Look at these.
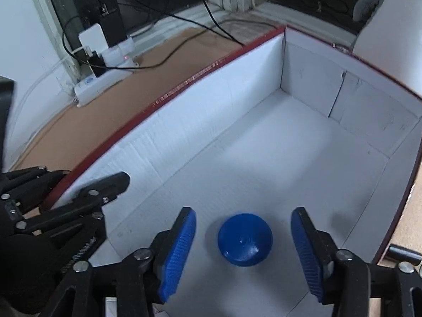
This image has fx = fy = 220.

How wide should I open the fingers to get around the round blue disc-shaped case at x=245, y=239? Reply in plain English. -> Approximately 1.9 inches.
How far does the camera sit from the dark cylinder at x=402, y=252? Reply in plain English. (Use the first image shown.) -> It's about 6.5 inches away.
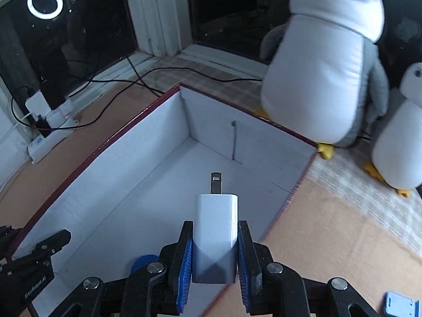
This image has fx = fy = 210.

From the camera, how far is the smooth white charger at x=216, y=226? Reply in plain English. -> About 4.0 inches.
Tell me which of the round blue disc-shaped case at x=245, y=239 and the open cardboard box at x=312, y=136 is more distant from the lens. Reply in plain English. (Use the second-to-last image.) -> That's the open cardboard box.
